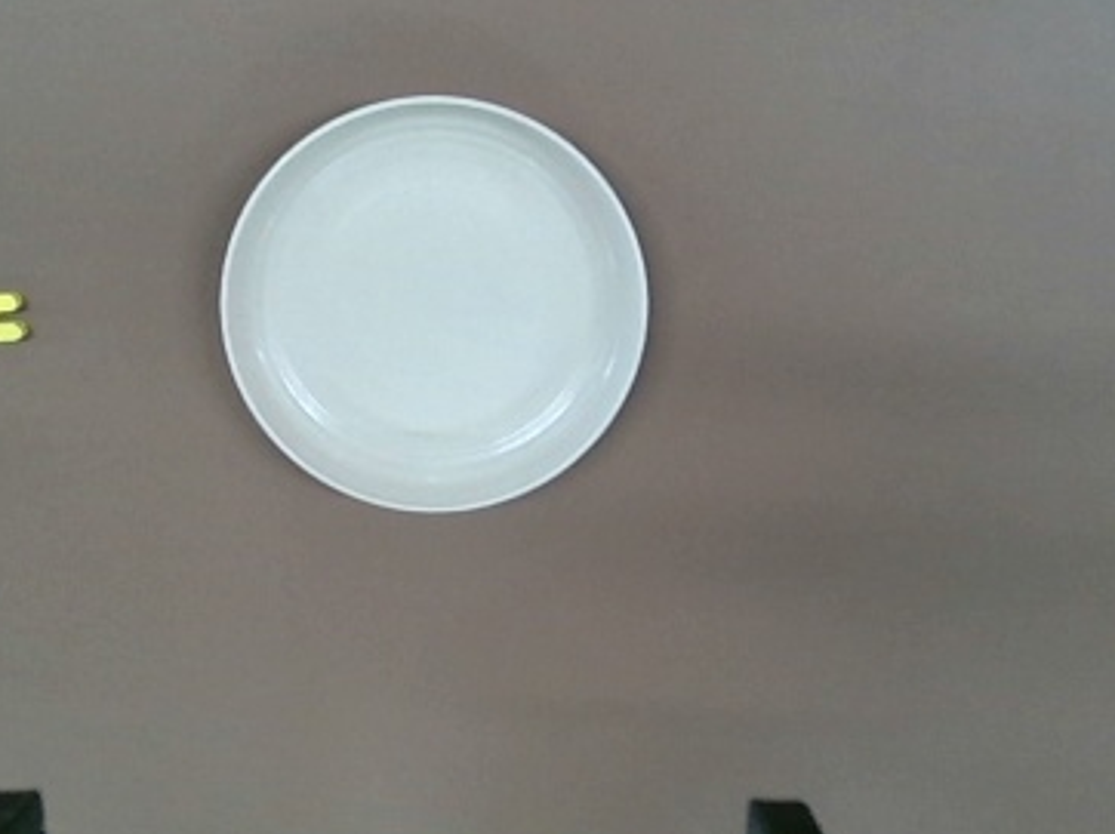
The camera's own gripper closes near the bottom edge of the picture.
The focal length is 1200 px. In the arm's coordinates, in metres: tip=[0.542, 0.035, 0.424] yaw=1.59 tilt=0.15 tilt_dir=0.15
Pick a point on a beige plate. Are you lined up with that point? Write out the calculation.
Beige plate: at (438, 303)
Spot straight below the gripper: (435, 288)
Offset right in the image ≈ 0.002 m
Offset up in the image ≈ -0.007 m
Image right, in the arm's axes = (cos(yaw), sin(yaw)) = (cos(1.59), sin(1.59)) = (-0.019, 1.000)
Image up, in the arm's axes = (-sin(yaw), cos(yaw)) = (-1.000, -0.019)
Move = offset right × image right + offset up × image up = 0.002 × (-0.019, 1.000) + (-0.007) × (-1.000, -0.019) = (0.007, 0.002) m
Goal = tip + move = (0.542, 0.035) + (0.007, 0.002) = (0.549, 0.037) m
Length of the move = √(0.007² + 0.002²) = 0.007 m
Lined up (within 0.02 m)? 0.007 < 0.02, so yes
